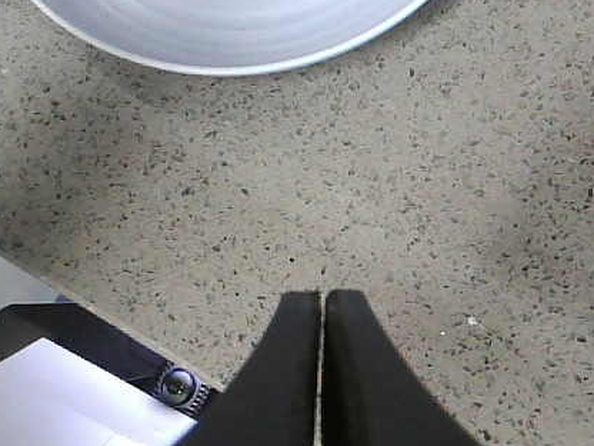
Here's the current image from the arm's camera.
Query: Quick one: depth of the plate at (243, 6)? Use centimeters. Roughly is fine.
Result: 28
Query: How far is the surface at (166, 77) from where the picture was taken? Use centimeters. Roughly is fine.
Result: 29
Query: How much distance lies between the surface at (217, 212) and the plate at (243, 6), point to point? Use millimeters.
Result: 86
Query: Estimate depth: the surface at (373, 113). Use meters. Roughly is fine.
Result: 0.28
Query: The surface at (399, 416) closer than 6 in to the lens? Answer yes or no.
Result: yes
